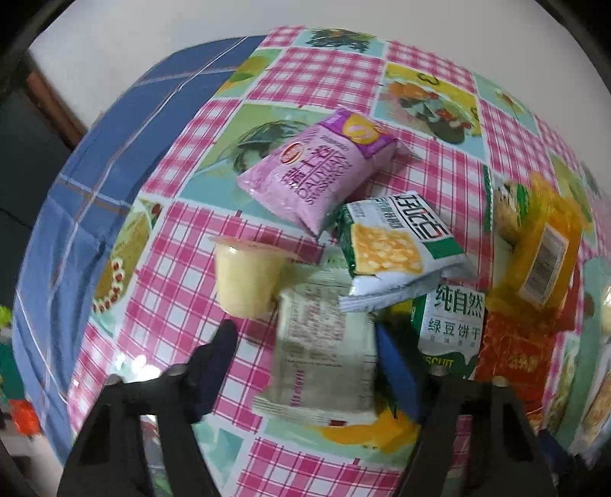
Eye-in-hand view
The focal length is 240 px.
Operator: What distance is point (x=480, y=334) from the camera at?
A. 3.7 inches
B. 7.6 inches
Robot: A
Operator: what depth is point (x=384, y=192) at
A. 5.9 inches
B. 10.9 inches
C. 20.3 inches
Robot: A
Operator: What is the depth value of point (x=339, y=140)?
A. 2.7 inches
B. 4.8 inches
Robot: B
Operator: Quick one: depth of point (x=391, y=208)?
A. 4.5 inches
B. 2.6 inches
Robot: A
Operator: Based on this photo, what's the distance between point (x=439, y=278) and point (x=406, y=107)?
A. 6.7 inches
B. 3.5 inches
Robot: A
